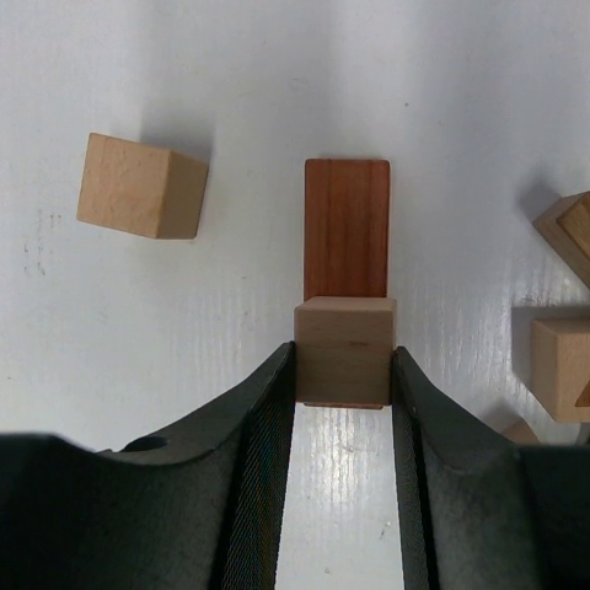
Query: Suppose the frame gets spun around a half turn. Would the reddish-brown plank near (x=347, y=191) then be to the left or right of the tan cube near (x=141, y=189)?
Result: left
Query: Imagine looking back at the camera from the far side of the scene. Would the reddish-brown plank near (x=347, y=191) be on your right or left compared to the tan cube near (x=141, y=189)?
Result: left
